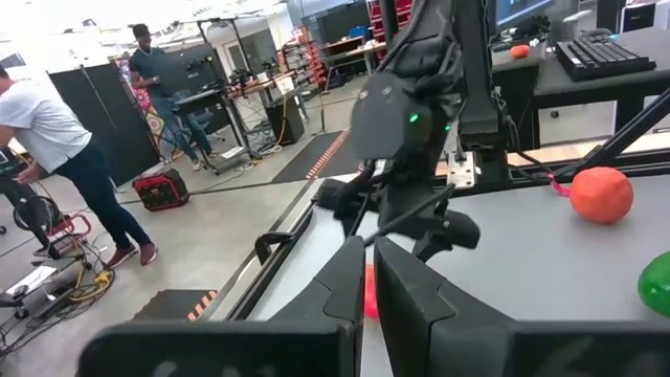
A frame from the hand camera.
Depth of the point at <21, 23> from the viewer? Roughly is fine. Answer in a sentence.
The estimated depth of the point at <21, 23> from the camera is 3.8 m.
Report the point-to-point distance between the point at <73, 312> and the point at <21, 23>. Roughly is fine. Answer in a sentence.
The Euclidean distance from the point at <73, 312> to the point at <21, 23> measures 3.6 m.
Estimate how far from the lens the point at <103, 258> is. Roughly is fine. Answer in a sentence.
The camera is separated from the point at <103, 258> by 2.8 m.
Is the point at <154, 266> less than 1.6 m away from where the picture was taken? Yes or no?
no
Tell me if the point at <229, 356> is beyond 0.087 m from the camera. Yes or no?
no
Looking at this photo, what's the depth of the point at <550, 245>? Roughly is fine. Answer in a sentence.
The range from the camera to the point at <550, 245> is 0.5 m.
depth of the point at <73, 312>
Roughly is fine. Answer in a sentence.
Seen from the camera, the point at <73, 312> lies at a depth of 2.3 m.
